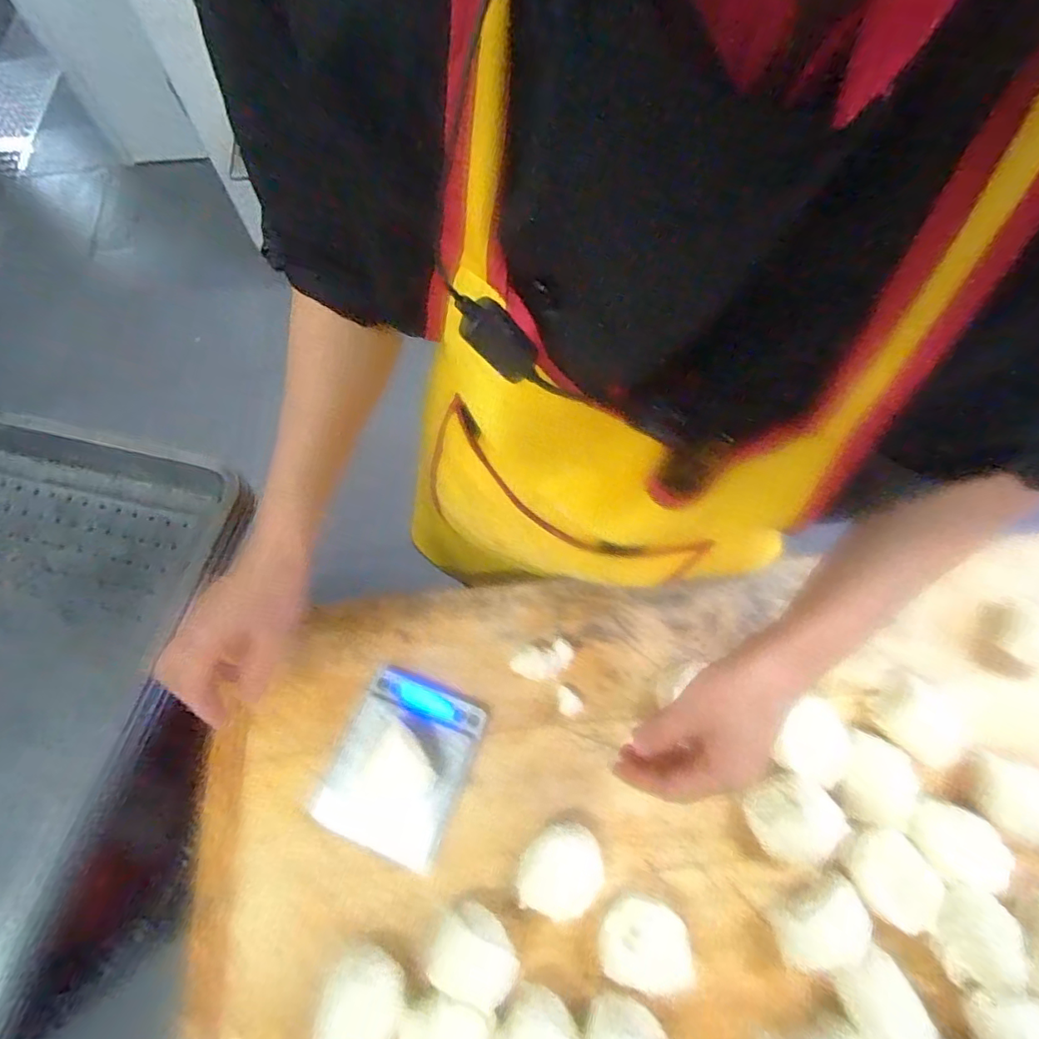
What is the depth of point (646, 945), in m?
0.37
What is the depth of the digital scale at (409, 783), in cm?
45.3
